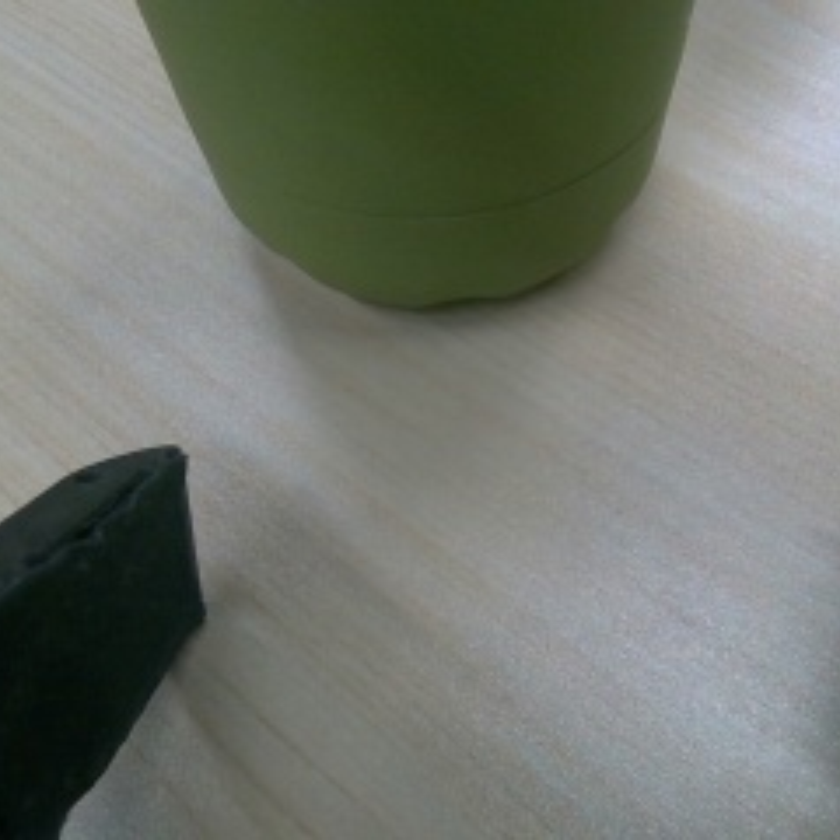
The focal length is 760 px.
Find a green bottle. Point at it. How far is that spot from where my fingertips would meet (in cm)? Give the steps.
Where the fingertips would meet: at (552, 464), depth ≈ 11.2 cm
Green bottle: at (428, 131), depth ≈ 8.0 cm
Forward = object depth − fingertip depth = 8.0 − 11.2 = -3.2 cm
Right of the fingertips ≈ -1.6 cm
Down from the fingertips ≈ -3.7 cm
Distance = √(forward² + right² + down²) = √((-3.2)² + (-1.6)² + (-3.7)²) = 5.1 cm
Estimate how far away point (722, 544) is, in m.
0.101
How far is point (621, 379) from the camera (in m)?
0.113
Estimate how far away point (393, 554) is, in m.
0.101
